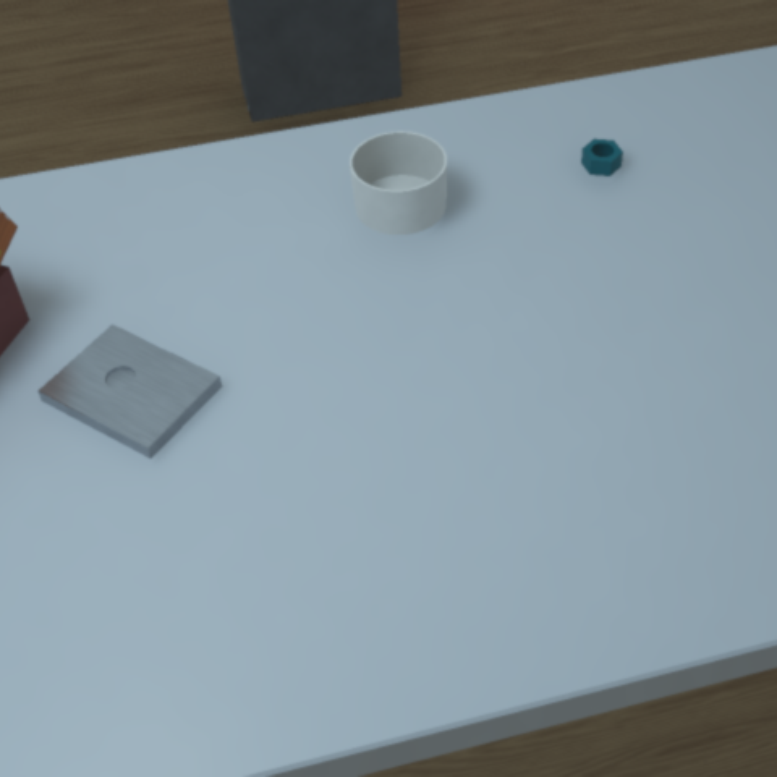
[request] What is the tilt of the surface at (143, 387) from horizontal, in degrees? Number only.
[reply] 1
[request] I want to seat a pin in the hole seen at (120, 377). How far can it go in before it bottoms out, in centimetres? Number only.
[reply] 0.3
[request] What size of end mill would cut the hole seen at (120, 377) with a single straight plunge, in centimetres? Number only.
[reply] 1.9
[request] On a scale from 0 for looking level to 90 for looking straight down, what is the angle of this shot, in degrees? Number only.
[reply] 48
